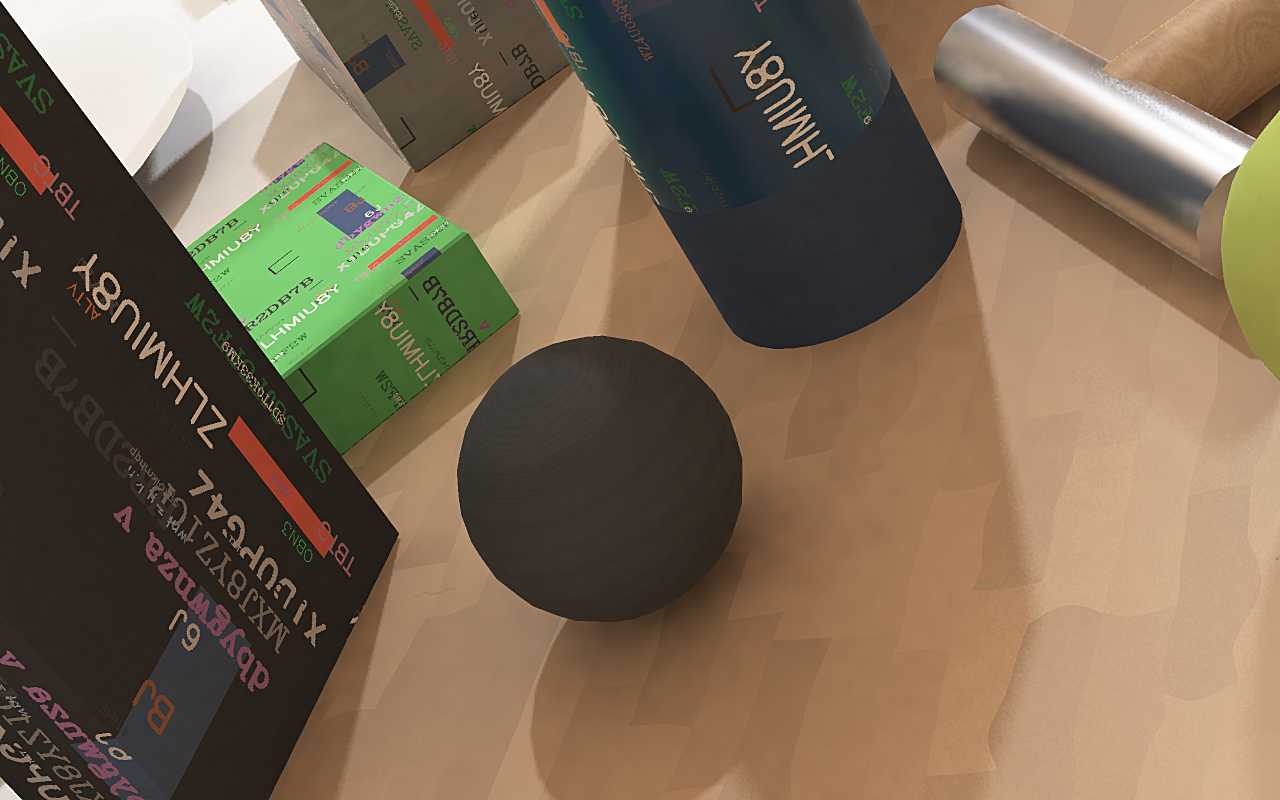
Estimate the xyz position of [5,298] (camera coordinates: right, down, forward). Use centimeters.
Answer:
(-12.1, -1.9, 45.2)

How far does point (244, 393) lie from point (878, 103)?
0.148 meters

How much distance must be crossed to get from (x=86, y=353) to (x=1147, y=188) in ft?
0.696

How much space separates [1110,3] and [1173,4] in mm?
19

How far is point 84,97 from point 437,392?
0.310m

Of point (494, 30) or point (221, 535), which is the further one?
point (494, 30)

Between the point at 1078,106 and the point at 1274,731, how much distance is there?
0.162 meters

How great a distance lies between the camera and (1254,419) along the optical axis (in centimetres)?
43.6

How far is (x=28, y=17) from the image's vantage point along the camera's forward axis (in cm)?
96.6

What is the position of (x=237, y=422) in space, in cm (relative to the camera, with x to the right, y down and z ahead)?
(-8.5, 0.5, 50.2)

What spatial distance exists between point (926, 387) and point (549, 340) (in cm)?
12.0

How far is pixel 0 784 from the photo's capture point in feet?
1.797

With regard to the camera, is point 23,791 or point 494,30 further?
point 494,30

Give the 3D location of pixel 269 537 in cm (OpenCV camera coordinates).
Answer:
(-7.9, 2.9, 50.5)

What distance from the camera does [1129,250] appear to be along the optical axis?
19.38 inches

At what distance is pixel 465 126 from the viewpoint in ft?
2.236

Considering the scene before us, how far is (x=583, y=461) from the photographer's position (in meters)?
0.443

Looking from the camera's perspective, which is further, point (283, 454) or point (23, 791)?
point (283, 454)

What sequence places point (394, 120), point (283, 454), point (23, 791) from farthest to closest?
point (394, 120)
point (283, 454)
point (23, 791)

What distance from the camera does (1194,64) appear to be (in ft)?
1.617

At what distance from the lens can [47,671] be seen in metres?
0.448

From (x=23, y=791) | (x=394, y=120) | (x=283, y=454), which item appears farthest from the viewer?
(x=394, y=120)

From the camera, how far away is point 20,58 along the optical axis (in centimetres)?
46.5
